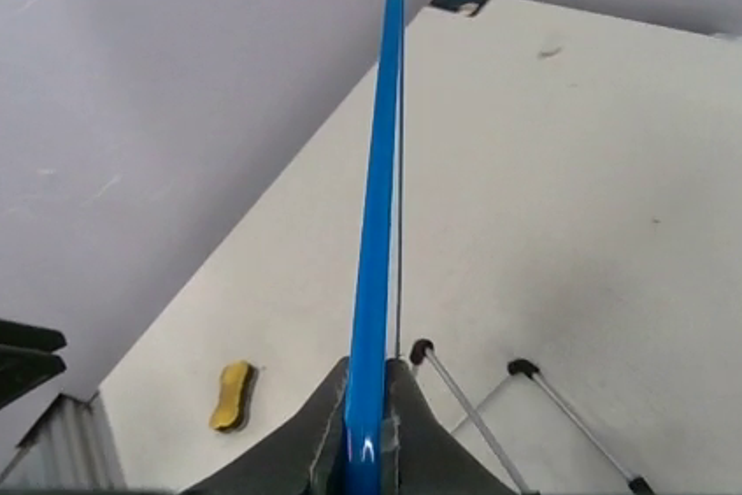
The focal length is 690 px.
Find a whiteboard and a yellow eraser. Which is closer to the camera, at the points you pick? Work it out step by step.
Whiteboard: pixel (707, 225), depth ≈ 49.4 cm
Yellow eraser: pixel (235, 383), depth ≈ 70.2 cm
Compare the depths: 49.4 < 70.2
Answer: whiteboard
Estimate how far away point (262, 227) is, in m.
0.860
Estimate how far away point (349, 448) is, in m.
0.104
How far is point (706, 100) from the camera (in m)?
0.549
